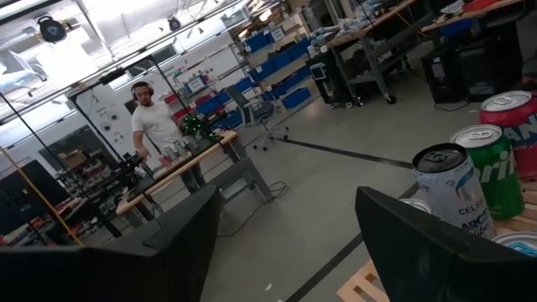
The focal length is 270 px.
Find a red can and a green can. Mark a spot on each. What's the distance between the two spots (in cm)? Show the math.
Red can: at (509, 108), depth ≈ 36.5 cm
Green can: at (482, 138), depth ≈ 33.8 cm
Gap across the image ≈ 7.3 cm
Depth gap = 36.5 - 33.8 = 2.7 cm
Straight-line distance = √(gap across the image² + depth gap²) = √(7.3² + 2.7²) = 7.8 cm
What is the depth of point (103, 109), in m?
4.05
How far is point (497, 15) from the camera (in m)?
2.44
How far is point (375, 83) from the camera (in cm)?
402.0
